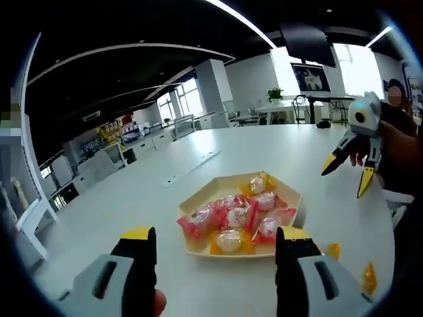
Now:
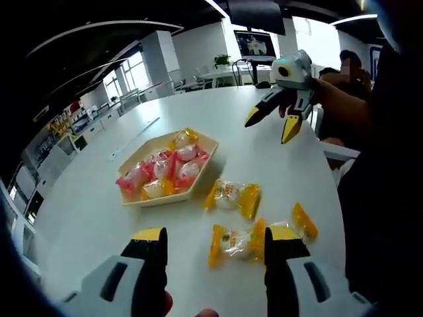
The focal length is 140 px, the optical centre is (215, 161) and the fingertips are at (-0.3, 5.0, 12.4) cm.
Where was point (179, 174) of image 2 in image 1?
[263, 229]
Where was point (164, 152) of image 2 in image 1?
[239, 197]
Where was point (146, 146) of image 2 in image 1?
[213, 184]
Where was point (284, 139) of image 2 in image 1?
[360, 193]
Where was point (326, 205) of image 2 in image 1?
out of view
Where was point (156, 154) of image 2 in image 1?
[230, 198]
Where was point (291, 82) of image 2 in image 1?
[366, 129]
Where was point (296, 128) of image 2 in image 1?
[371, 181]
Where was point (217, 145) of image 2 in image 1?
[301, 198]
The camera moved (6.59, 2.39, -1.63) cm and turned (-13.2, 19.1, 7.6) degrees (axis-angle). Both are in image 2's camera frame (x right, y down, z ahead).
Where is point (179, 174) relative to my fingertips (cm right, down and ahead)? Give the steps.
In image 1: (263, 229)
Lens distortion: too large to triangulate
Estimated depth ≈ 20.3 cm
Right of the camera ≈ -5.4 cm
Down from the camera ≈ 2.0 cm
From the fingertips = (right, down, depth) − fingertips = (-5.4, 2.0, 20.3) − (-0.3, 5.0, 12.4) = (-5.1, -3.0, 7.9) cm
Between the fingers? no
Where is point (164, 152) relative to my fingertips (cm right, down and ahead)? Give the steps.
In image 1: (239, 197)
Lens distortion: too large to triangulate
Estimated depth ≈ 26.4 cm
Right of the camera ≈ -10.3 cm
Down from the camera ≈ -1.6 cm
From the fingertips = (right, down, depth) − fingertips = (-10.3, -1.6, 26.4) − (-0.3, 5.0, 12.4) = (-10.0, -6.6, 14.0) cm
Between the fingers? no
